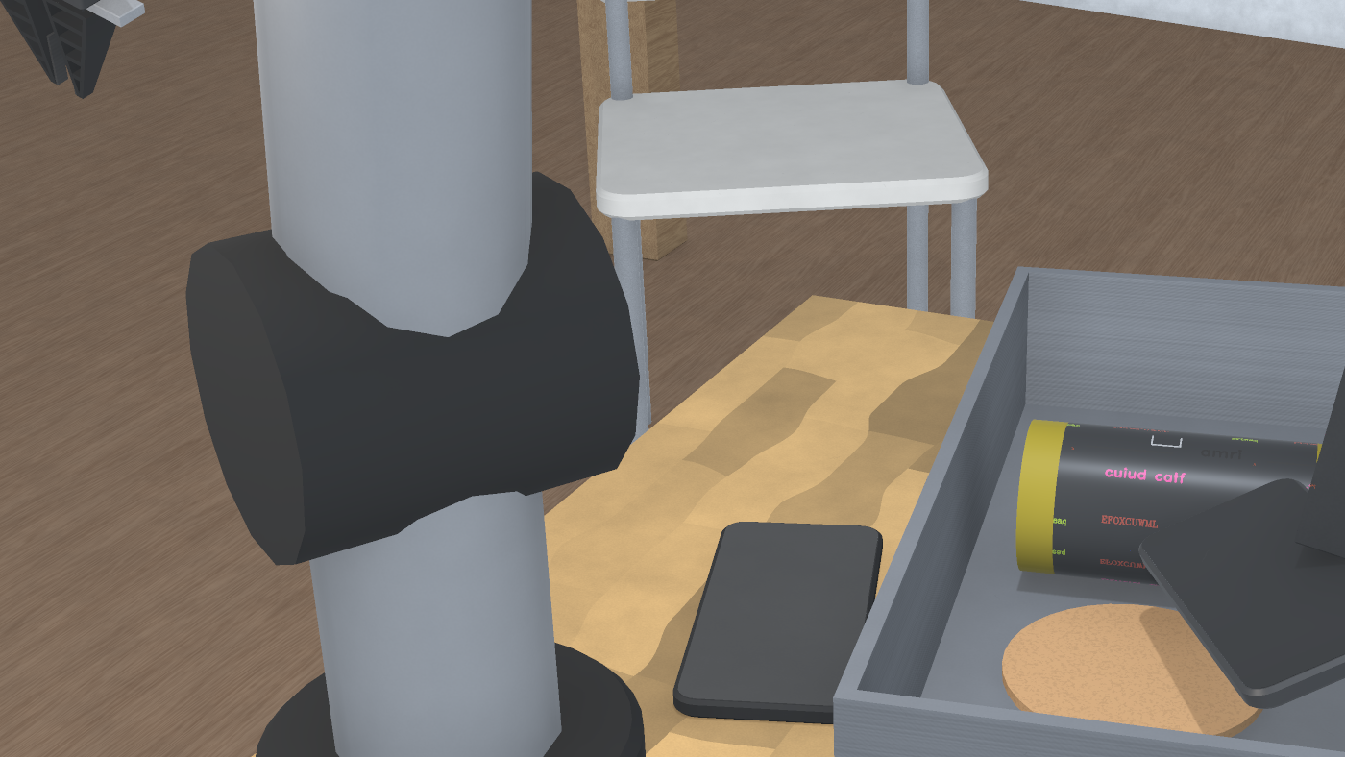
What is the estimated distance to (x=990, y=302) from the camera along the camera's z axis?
3.081 m

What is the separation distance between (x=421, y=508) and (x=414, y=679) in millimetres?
67

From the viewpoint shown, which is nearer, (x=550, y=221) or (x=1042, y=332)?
(x=550, y=221)

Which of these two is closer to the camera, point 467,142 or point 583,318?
point 467,142

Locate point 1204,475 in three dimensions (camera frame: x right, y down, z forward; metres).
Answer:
(0.215, 0.039, 0.804)

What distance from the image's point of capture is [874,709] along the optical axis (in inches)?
25.26

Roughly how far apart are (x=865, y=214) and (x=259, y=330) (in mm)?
2939

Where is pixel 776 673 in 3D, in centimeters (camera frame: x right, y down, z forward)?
(4.1, 11.6, 78.3)

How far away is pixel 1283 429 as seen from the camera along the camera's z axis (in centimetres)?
97.2

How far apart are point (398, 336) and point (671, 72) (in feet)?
8.843

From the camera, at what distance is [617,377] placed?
2.079ft

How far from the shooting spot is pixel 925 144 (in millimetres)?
2310

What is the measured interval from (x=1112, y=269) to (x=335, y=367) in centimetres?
272.0

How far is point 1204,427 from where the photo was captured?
38.54 inches

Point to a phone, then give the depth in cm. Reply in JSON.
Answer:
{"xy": [1257, 593], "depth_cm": 71.8}

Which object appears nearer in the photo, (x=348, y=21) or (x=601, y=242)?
(x=348, y=21)

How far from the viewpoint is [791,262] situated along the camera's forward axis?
328.1cm

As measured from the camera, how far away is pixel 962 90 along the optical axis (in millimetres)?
4164
